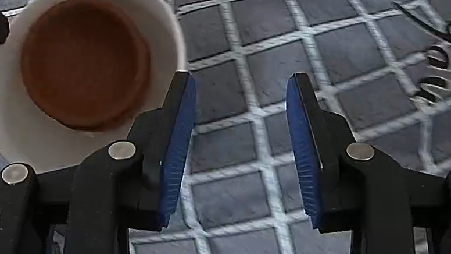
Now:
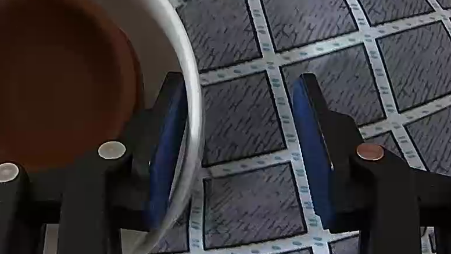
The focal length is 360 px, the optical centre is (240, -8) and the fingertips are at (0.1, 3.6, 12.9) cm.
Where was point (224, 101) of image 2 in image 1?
[206, 80]
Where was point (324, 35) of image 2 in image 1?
[274, 33]
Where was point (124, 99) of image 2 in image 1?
[138, 76]
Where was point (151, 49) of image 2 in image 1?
[159, 45]
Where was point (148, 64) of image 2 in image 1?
[156, 55]
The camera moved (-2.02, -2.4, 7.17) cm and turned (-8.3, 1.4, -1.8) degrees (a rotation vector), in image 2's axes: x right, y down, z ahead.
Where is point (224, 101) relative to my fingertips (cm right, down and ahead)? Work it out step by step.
Match in image 1: (206, 80)
Lens distortion: small
With the camera's turn undone = (206, 80) rotated by (8.3, -1.4, 1.8) degrees = (196, 25)
Parallax in y = 25 − 101 = -76 px
Pixels from centre = 25 − (-8) = 33 px
Depth = (focal length × move down − pixels from centre × move ahead) / parallax = (360 × (-2.4) − 33 × 7.17) / (-76) = (-864 − 236.61) / (-76) = -1100.61 / (-76) = 14.5 cm
Right of the camera = (x − centre x) × depth / focal length = (224 − 240) × 14.5 / 360 = -0.6 cm
Down from the camera = (y − centre y) × depth / focal length = (101 − (-8)) × 14.5 / 360 = 4.4 cm
From the fingertips = (right, down, depth) − fingertips = (-0.6, 4.4, 14.5) − (0.1, 3.6, 12.9) = (-0.7, 0.8, 1.6) cm
Is that point where the fingertips would close? maybe
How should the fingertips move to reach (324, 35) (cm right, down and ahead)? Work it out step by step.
Match in image 1: (274, 33)
Lens distortion: small
With the camera's turn undone = (274, 33) rotated by (8.3, -1.4, 1.8) degrees = (264, -18)
Parallax in x = 264 − 324 = -60 px
Pixels from centre = 264 − 240 = 24 px
Depth = (focal length × move right − pixels from centre × move ahead) / parallax = (360 × (-2.02) − 24 × 7.17) / (-60) = (-727.2 − 172.08) / (-60) = -899.28 / (-60) = 15.0 cm
Right of the camera = (x − centre x) × depth / focal length = (324 − 240) × 15.0 / 360 = 3.5 cm
Down from the camera = (y − centre y) × depth / focal length = (35 − (-8)) × 15.0 / 360 = 1.8 cm
From the fingertips = (right, down, depth) − fingertips = (3.5, 1.8, 15.0) − (0.1, 3.6, 12.9) = (3.4, -1.8, 2.1) cm
Is that point where the fingertips would close? no
